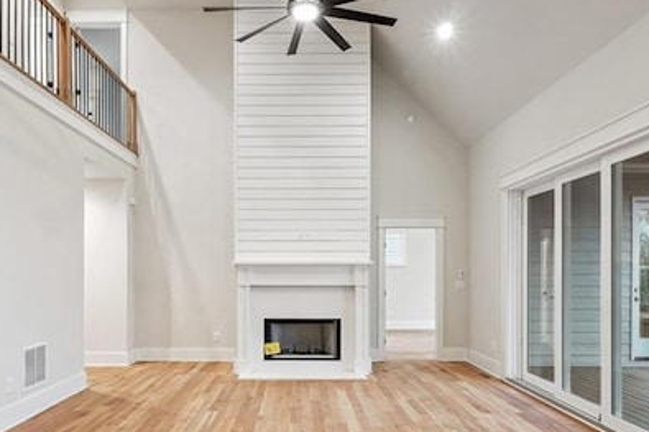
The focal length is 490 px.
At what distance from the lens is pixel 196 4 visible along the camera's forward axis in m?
6.99

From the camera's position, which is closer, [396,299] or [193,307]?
[193,307]

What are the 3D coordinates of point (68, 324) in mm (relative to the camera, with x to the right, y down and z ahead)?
(-2466, 1049, 4538)

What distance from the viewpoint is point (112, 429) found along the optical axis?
3.54m

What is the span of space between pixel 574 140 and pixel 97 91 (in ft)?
17.1

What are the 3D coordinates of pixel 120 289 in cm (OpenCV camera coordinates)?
(-267, 98, 625)

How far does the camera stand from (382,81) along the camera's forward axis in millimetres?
7093

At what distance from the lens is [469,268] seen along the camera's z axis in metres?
6.78

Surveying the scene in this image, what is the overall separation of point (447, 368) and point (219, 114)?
4570 mm

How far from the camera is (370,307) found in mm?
6605

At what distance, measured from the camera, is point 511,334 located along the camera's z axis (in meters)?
5.52

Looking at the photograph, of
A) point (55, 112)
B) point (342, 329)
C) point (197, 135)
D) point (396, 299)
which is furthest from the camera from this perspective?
point (396, 299)

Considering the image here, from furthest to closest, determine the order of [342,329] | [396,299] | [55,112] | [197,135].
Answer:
1. [396,299]
2. [197,135]
3. [342,329]
4. [55,112]

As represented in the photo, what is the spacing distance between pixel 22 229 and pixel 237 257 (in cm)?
243

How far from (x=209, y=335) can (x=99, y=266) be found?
171 cm

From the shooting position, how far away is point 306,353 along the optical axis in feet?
19.3

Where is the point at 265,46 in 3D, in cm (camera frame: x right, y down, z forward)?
(-73, -203, 618)

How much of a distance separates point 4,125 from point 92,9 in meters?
4.24

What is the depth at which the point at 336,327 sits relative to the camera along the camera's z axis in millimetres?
5853

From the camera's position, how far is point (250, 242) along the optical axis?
5.91 meters

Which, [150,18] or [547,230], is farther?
[150,18]

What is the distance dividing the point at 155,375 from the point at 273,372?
1389mm

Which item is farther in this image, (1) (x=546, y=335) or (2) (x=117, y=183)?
(2) (x=117, y=183)
